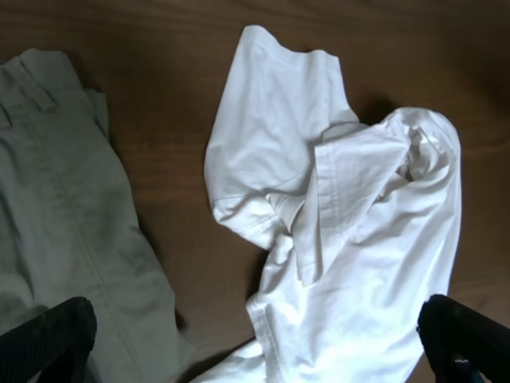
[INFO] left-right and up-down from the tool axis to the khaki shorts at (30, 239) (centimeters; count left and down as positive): (16, 6)
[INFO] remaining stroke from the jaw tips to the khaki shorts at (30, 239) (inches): 5
